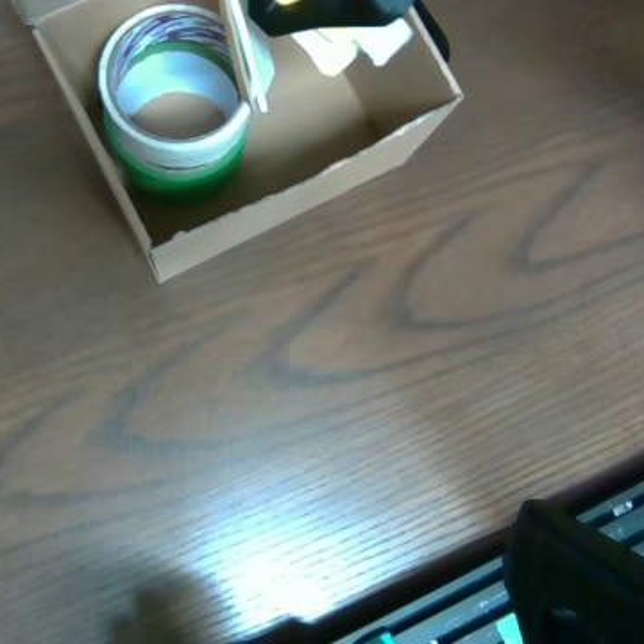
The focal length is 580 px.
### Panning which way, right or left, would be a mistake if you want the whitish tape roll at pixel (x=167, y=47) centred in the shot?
right

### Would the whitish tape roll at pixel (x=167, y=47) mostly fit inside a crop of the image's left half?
yes

